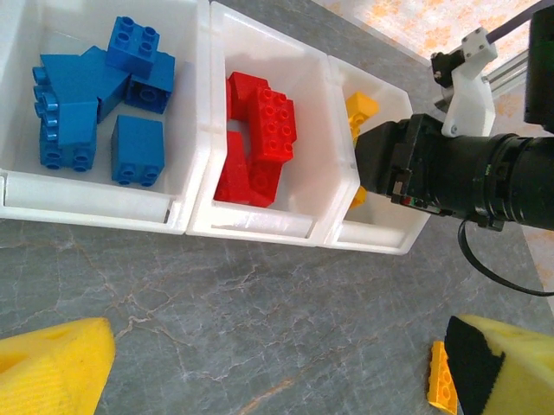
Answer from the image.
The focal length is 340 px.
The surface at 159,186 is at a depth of 26.5 cm.
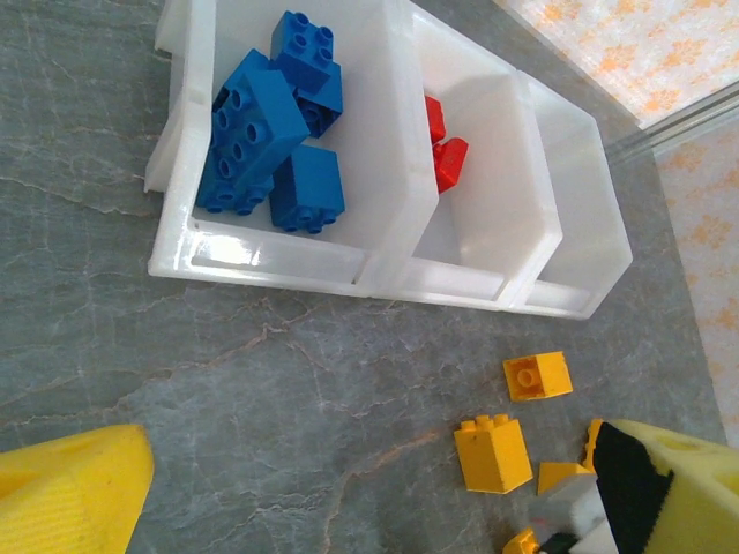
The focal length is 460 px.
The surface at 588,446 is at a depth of 39.1 cm.
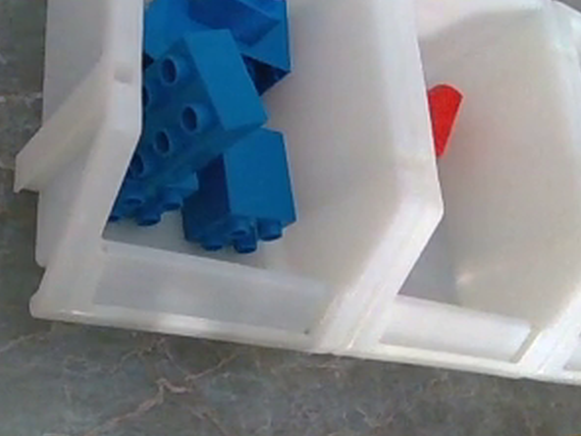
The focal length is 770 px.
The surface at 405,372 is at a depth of 36.1 cm.
